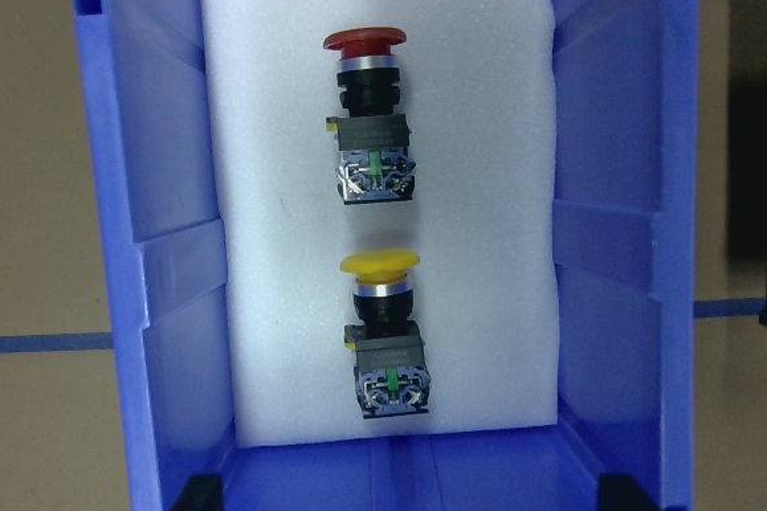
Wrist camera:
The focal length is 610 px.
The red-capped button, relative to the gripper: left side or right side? Left
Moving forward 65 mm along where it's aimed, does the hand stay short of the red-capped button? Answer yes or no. Yes
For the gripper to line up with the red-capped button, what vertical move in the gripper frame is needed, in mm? Up 143 mm
